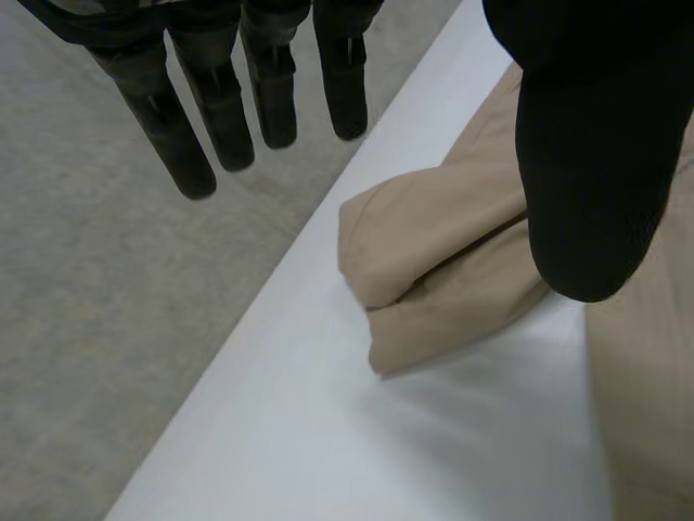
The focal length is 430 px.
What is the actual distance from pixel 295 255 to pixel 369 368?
1.165ft

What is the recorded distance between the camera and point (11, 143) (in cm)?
54.5

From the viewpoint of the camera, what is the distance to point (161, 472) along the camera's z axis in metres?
0.545

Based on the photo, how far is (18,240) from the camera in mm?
550

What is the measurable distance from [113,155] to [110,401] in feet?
1.153

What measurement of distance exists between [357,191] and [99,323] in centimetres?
41.7

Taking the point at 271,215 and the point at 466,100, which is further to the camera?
the point at 271,215

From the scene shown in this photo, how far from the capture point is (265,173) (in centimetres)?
70.6

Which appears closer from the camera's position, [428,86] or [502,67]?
[502,67]

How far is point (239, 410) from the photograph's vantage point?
48.1cm

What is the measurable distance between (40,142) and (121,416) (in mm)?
395

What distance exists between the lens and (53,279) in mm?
570

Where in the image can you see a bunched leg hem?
(434, 262)

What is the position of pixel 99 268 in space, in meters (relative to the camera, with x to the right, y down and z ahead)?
(-0.350, 0.006, 0.595)

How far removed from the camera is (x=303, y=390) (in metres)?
0.404

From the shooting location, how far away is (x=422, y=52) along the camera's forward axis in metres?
0.846

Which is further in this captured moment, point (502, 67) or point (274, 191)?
point (274, 191)

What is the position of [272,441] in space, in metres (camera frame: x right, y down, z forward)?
(-0.069, 0.161, 0.386)
